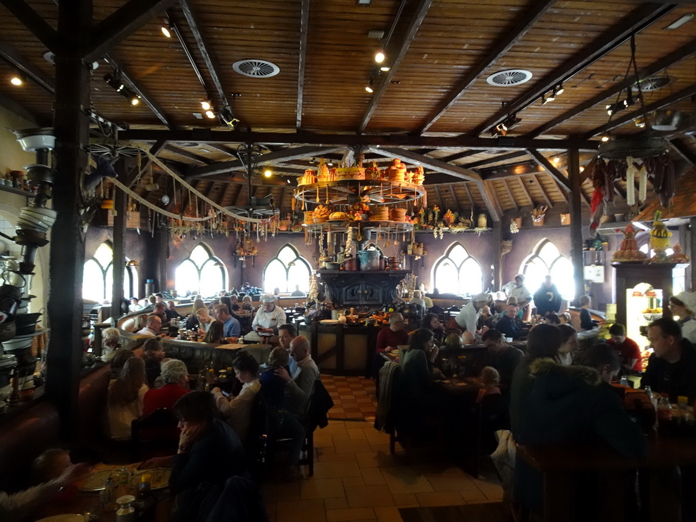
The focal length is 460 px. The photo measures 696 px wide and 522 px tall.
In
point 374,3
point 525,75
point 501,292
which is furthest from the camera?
point 501,292

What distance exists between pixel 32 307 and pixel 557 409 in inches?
348

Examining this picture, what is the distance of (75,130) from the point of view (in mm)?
3844

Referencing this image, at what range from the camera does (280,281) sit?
57.6 ft

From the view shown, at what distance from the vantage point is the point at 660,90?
702 centimetres

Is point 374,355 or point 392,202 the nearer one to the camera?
point 374,355

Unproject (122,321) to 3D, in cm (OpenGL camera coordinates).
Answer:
(-405, -108, -833)

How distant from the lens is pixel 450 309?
1252 centimetres

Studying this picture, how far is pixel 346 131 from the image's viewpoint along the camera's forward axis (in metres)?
8.66

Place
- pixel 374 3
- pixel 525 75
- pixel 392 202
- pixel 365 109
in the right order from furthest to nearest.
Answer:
pixel 392 202, pixel 365 109, pixel 525 75, pixel 374 3

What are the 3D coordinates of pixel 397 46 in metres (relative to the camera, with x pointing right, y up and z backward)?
(0.58, 2.48, -5.35)

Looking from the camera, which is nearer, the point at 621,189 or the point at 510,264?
the point at 621,189

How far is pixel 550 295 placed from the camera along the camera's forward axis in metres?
9.66

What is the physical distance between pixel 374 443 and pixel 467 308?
11.4 feet

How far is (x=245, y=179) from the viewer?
14773 mm

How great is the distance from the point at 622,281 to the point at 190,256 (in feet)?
42.7

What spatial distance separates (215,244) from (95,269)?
163 inches

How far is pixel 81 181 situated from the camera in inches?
153

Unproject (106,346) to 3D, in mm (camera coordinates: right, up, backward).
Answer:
(-3393, -1198, -6508)

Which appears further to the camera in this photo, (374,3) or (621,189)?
(621,189)

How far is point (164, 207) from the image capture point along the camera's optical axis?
1411 centimetres

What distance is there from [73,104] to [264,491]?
12.4 feet

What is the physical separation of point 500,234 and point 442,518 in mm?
13526
